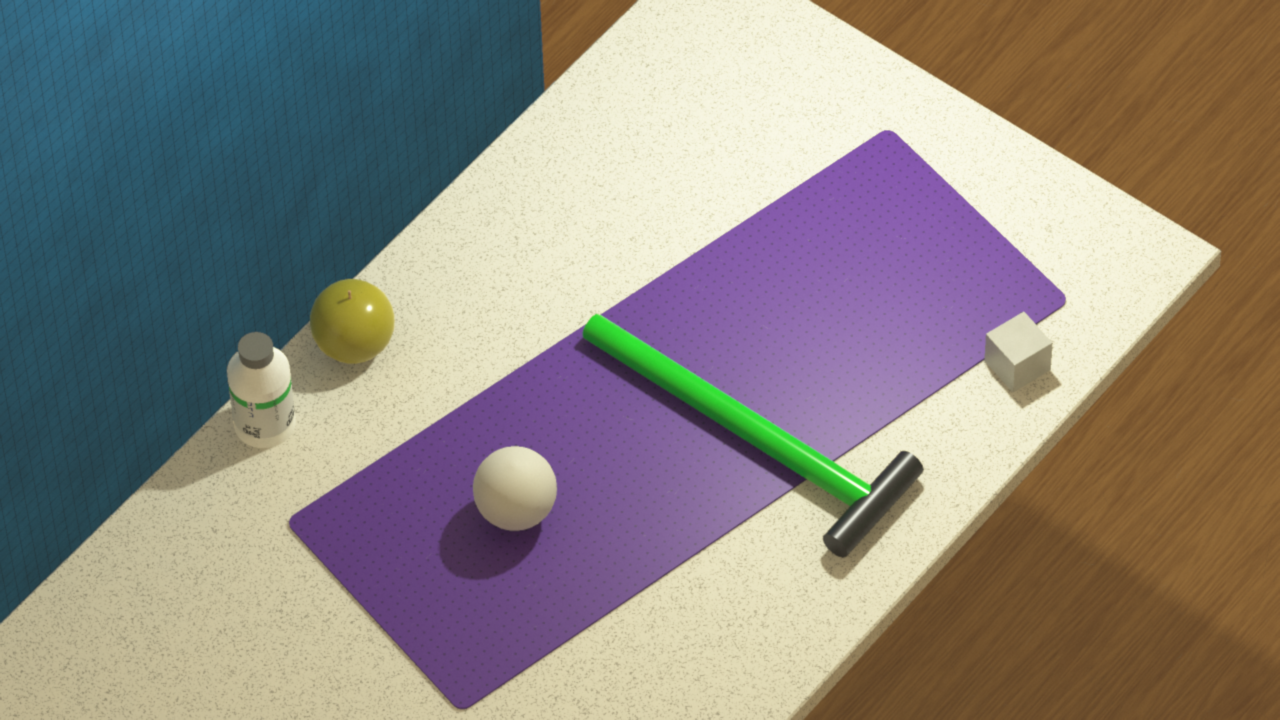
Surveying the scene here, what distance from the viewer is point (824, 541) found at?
490.0 centimetres

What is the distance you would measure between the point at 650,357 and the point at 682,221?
17.4 centimetres

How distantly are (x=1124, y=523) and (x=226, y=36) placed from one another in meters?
1.273

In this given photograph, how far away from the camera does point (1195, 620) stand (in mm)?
5862

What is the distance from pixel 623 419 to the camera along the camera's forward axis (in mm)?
4990

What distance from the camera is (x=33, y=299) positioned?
16.718 feet

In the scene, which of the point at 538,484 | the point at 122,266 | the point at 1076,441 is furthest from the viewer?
the point at 1076,441

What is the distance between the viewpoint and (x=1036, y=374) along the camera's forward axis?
5005 millimetres

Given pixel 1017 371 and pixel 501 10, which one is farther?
pixel 501 10

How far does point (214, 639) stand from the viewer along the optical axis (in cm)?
486.8

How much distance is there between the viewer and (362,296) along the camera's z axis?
4991 mm

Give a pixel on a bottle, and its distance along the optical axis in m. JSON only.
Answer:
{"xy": [261, 392], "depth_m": 4.916}

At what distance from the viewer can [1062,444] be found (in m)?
5.991

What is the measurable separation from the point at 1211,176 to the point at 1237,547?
1.582ft

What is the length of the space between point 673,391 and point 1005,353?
291 mm

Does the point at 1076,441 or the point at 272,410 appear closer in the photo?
the point at 272,410

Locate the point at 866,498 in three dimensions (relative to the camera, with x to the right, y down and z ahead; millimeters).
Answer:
(195, 119, 4905)

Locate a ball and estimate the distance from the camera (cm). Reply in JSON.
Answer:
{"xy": [514, 488], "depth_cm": 487.0}

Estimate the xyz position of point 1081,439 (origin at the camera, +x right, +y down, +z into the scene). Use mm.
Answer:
(463, 83, 5995)
